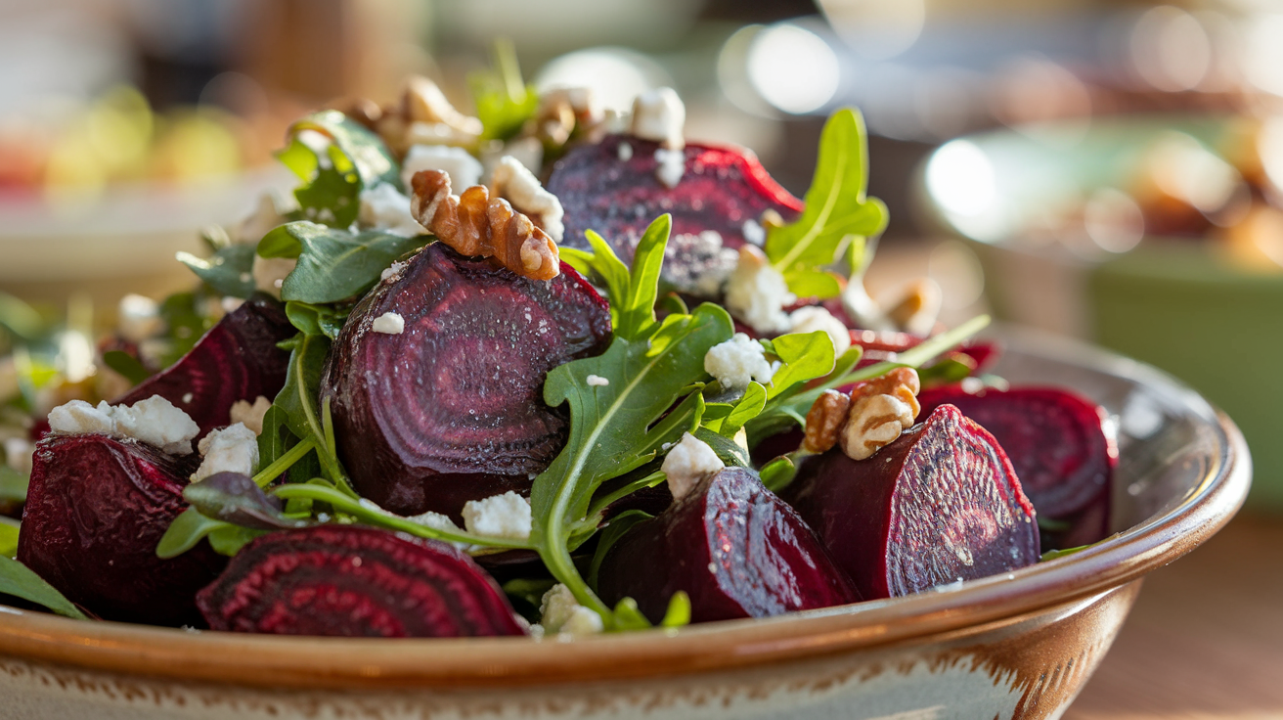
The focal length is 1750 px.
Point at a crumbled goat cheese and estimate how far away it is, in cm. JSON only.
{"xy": [130, 423], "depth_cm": 30.4}
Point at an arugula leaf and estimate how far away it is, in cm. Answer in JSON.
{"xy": [829, 209], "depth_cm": 37.4}
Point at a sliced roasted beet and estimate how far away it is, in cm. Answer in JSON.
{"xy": [356, 587], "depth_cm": 26.6}
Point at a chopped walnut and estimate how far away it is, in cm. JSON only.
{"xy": [482, 226], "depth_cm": 29.9}
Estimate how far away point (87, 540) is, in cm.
29.4
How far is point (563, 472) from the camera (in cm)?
29.7
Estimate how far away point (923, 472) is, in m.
0.301
